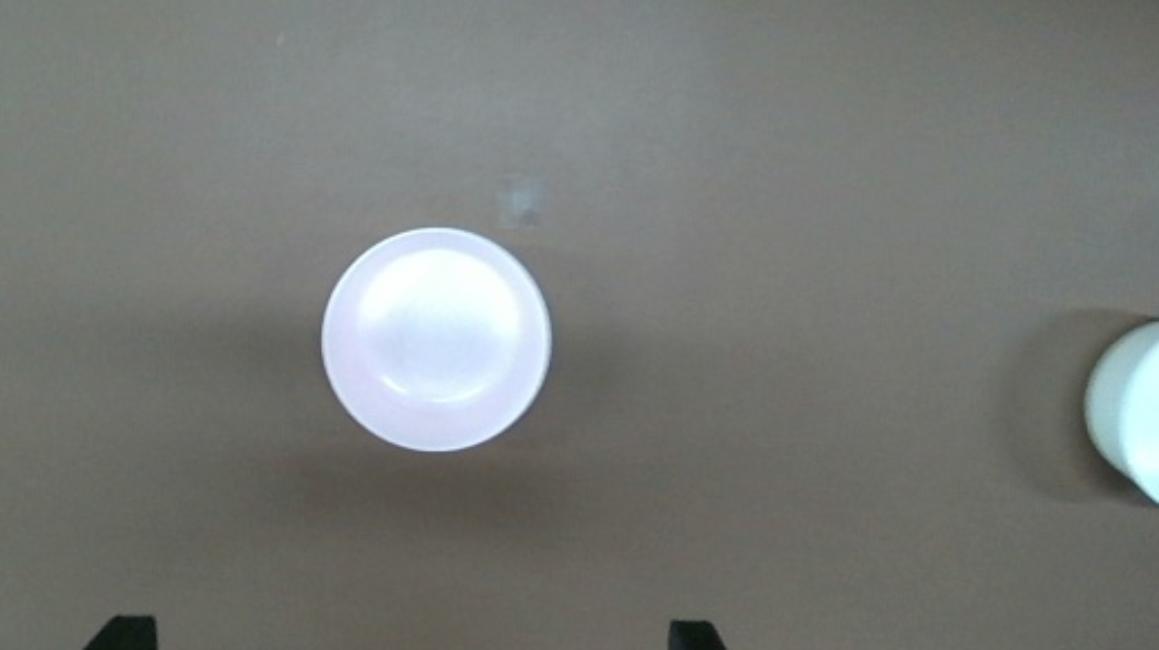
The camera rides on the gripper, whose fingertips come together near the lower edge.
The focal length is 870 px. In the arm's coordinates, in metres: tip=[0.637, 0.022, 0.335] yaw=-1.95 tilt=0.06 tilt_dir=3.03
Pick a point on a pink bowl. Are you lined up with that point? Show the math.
Pink bowl: pixel (432, 342)
Going straight down, the gripper lands at: (445, 334)
Offset right in the picture ≈ -0.008 m
Offset up in the picture ≈ -0.005 m
Picture right, in the arm's axes = (cos(yaw), sin(yaw)) = (cos(-1.95), sin(-1.95)) = (-0.370, -0.929)
Picture up, in the arm's axes = (-sin(yaw), cos(yaw)) = (0.929, -0.370)
Move = offset right × picture right + offset up × picture up = -0.008 × (-0.370, -0.929) + (-0.005) × (0.929, -0.370) = (-0.002, 0.009) m
Target = tip + move = (0.637, 0.022) + (-0.002, 0.009) = (0.635, 0.031) m
Length of the move = √((-0.002)² + 0.009²) = 0.009 m
Lined up (within 0.02 m)? 0.009 < 0.02, so yes
